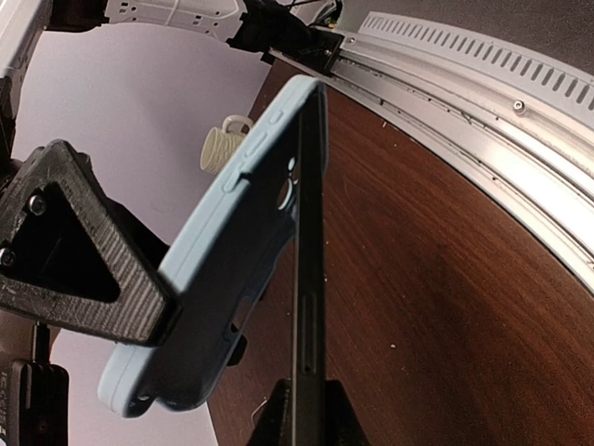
How far is the point at <466, 62> from me, looking through this camera? -> 237 millimetres.
How far is the point at <351, 169> from me, looking through this camera? -> 357 millimetres.
How far is the point at <363, 82> from me, looking through this camera? -> 359 millimetres.
